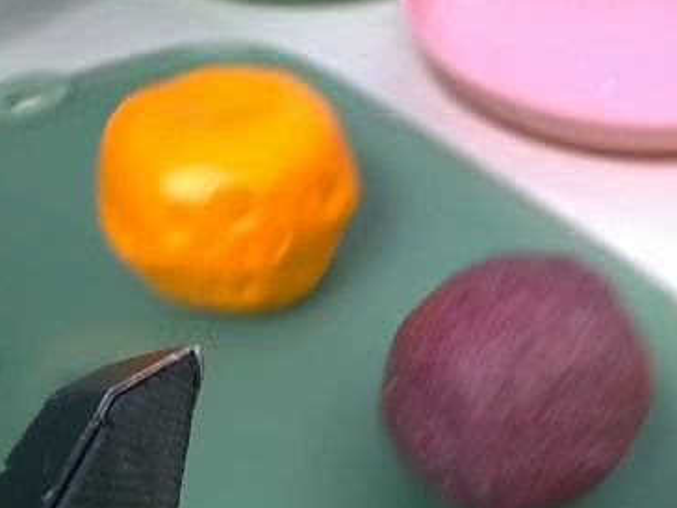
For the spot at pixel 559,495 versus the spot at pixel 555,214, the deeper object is the spot at pixel 555,214.
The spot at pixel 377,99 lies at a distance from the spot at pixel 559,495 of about 20.1 cm.
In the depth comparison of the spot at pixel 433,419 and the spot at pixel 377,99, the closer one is the spot at pixel 433,419.
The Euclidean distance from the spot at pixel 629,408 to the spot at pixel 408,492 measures 5.8 cm.
